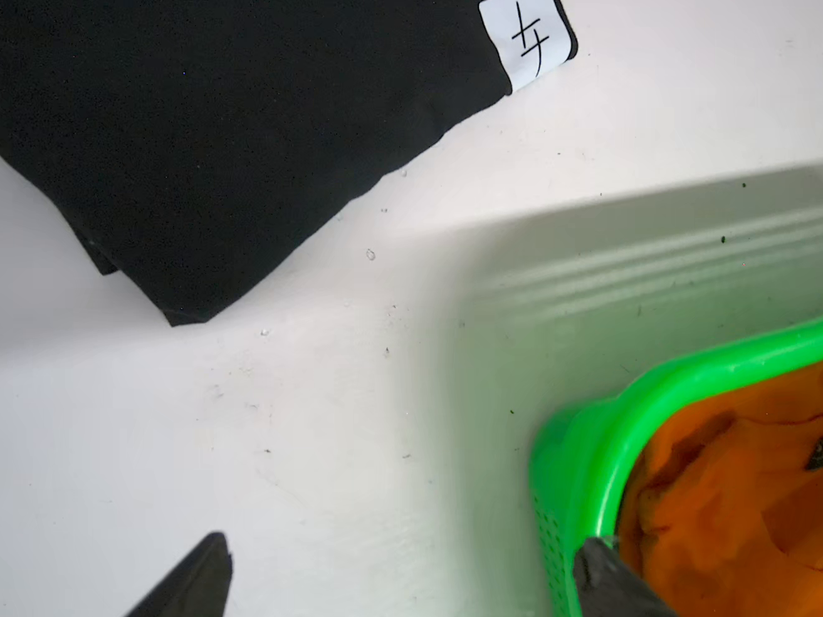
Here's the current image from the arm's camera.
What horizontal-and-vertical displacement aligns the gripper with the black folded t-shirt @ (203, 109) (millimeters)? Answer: To point right at the black folded t-shirt @ (203, 109), I need to shift 91 millimetres to the left and 80 millimetres up.
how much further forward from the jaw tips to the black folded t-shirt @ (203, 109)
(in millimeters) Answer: Projected onto the approach axis, the distance from the fingertips to the black folded t-shirt @ (203, 109) comes to 143 millimetres.
